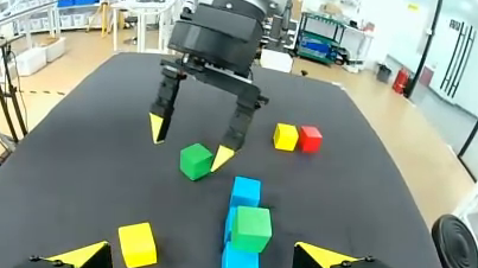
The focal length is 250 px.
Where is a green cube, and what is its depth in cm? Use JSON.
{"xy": [253, 229], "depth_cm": 20.1}
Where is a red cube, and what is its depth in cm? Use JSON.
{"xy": [311, 138], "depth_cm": 38.0}
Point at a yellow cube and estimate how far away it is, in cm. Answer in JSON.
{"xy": [136, 237], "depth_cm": 21.0}
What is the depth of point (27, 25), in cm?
263.9
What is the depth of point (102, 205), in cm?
26.7
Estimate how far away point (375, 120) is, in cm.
232.4
